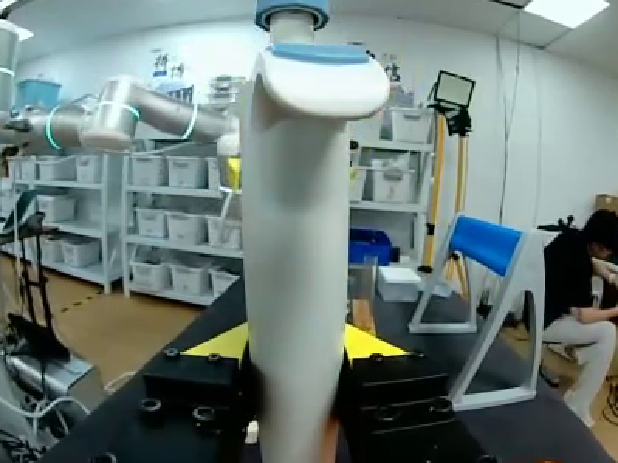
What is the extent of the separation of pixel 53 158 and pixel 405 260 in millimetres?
3309

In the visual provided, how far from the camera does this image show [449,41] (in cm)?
240.8

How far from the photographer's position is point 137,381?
41.4 cm

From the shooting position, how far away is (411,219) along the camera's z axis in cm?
269.0

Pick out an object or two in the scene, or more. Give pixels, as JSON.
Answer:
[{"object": "white pipette", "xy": [296, 262]}]

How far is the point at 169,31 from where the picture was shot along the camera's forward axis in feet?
8.631

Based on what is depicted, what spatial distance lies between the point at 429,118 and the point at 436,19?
1200mm

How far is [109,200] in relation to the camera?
101.63 inches

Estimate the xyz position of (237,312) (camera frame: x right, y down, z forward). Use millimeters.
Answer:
(-167, 192, 748)

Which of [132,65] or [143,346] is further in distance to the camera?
[132,65]

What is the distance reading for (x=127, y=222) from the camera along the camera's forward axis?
262.7 centimetres

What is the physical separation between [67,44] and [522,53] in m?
5.081

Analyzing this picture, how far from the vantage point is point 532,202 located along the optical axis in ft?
8.354

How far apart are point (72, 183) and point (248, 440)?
9.714ft

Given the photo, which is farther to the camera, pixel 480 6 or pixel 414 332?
pixel 480 6

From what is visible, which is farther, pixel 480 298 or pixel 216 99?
pixel 480 298

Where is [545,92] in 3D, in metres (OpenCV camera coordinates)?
(2.352, -1.303, 2.367)

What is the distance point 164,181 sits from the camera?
7.872ft
